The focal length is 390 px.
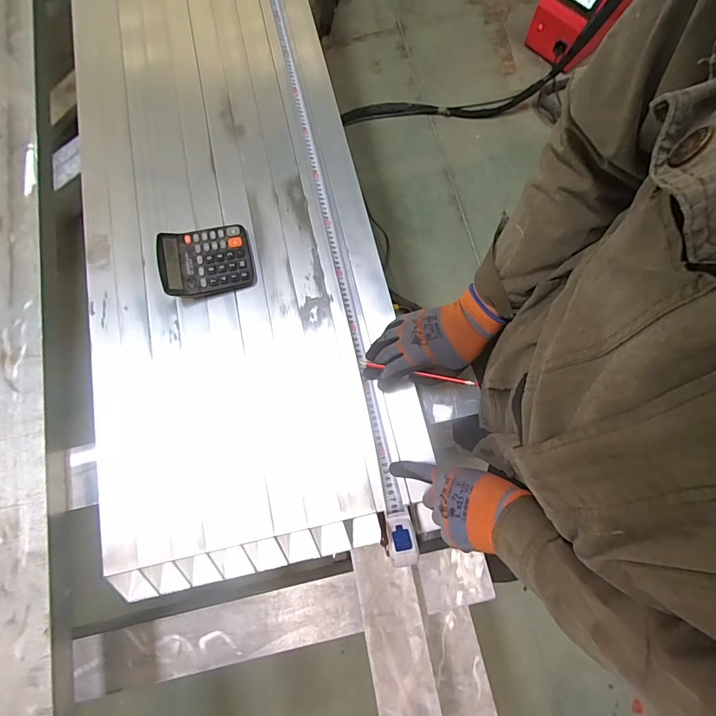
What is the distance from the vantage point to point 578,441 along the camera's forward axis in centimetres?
25.5

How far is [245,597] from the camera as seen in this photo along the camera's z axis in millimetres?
712

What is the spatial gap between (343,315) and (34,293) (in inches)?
21.32

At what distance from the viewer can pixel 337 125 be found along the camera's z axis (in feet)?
2.393

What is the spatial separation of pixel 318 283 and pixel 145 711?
1347 millimetres

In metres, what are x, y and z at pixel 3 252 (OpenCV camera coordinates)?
(-0.636, -0.189, 0.693)

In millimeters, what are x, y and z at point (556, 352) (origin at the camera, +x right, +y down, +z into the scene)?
(144, -4, 280)

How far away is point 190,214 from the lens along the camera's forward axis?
675 mm

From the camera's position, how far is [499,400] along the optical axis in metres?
0.500

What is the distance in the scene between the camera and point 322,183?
0.693 metres

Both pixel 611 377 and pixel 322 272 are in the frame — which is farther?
pixel 322 272

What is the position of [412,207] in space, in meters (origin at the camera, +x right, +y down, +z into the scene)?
(0.220, -0.601, 1.544)

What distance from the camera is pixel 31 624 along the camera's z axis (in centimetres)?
54.0

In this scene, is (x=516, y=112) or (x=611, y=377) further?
(x=516, y=112)

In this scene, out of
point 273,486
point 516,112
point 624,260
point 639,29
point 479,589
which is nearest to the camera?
point 624,260

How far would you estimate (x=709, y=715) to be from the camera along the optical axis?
242mm

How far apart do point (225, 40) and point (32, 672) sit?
43.48 inches

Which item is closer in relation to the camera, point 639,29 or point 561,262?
point 639,29

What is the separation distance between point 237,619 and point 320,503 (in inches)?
12.99

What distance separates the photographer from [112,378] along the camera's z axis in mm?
639

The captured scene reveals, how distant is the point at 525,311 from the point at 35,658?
79.8cm

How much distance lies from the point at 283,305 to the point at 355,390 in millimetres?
187

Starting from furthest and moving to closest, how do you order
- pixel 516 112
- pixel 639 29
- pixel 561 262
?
pixel 516 112
pixel 561 262
pixel 639 29
